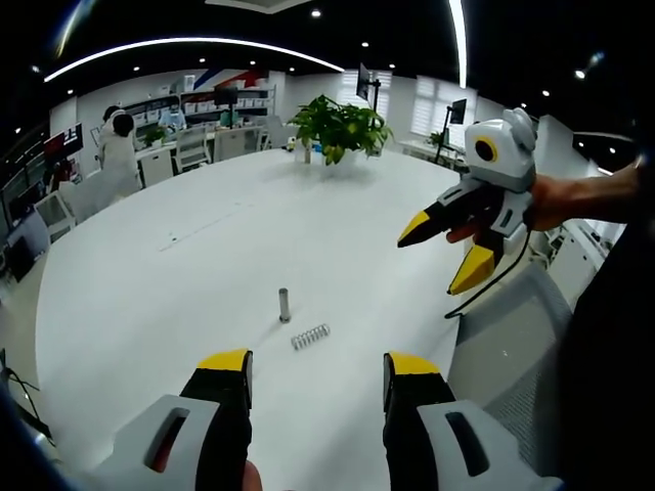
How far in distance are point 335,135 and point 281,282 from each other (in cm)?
59.7

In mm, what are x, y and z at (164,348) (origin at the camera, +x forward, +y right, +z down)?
(220, -219, 129)

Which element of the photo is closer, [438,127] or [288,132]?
[288,132]

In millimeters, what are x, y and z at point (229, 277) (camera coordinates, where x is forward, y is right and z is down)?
(345, -159, 39)

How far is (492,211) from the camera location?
0.581 feet

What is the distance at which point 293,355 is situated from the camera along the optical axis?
24.8 centimetres

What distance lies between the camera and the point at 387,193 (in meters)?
0.737

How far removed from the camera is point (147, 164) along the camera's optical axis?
1834mm

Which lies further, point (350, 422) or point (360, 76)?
point (360, 76)

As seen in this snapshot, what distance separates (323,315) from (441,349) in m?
0.184

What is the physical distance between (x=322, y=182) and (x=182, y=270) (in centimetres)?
57.8

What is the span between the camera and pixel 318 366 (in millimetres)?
238

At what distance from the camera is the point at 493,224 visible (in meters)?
0.151

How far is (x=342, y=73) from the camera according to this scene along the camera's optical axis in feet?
15.215

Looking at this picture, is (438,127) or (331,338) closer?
(331,338)

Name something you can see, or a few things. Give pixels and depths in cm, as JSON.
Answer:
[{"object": "loose spring", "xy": [308, 335], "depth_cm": 26.9}]

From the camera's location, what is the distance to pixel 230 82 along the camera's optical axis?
4089mm

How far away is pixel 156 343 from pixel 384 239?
1.595 feet
